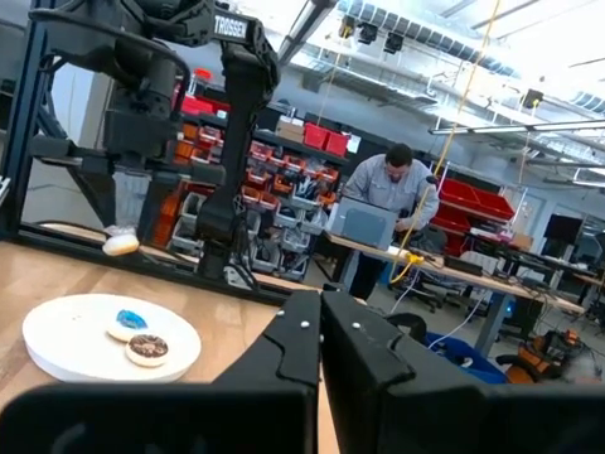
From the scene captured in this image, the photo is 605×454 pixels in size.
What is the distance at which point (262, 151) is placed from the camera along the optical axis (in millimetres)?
2262

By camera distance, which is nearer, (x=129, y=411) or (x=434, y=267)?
(x=129, y=411)

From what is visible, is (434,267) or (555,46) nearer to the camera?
(434,267)

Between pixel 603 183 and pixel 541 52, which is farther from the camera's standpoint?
pixel 603 183

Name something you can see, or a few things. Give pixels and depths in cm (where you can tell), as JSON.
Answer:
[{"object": "workbench", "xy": [463, 273], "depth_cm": 249.5}, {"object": "tiny blue donut ring", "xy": [131, 320]}]

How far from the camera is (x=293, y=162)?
7.483 ft

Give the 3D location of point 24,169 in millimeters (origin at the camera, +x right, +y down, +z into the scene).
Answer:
(-451, -93, 629)

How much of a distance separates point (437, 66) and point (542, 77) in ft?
3.33

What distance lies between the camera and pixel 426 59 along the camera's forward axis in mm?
4532

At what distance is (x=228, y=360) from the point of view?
51.8cm

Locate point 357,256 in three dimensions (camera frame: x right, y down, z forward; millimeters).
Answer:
(324, 179, 2475)

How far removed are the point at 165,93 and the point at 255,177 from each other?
1865 mm

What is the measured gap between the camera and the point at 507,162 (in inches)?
199.18

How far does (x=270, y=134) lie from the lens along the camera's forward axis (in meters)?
2.25

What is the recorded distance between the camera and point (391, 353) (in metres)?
0.07

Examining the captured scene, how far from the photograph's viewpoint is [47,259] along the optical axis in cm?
62.9

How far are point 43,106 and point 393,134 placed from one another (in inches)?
180.99

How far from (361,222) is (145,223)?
1.94 m
